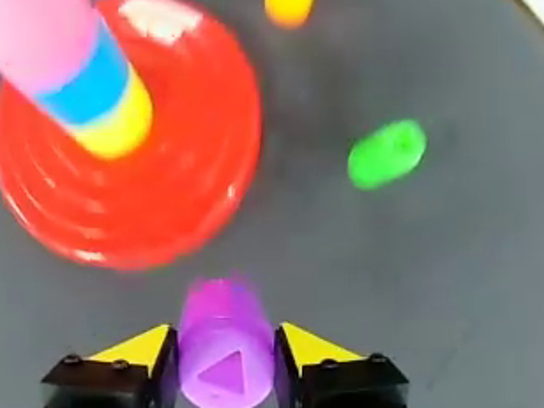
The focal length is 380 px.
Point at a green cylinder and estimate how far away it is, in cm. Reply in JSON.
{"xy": [387, 156], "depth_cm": 18.4}
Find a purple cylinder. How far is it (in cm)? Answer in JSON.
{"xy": [226, 370], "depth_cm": 9.0}
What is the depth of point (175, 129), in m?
0.202
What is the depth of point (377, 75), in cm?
23.7
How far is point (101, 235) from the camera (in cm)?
19.5
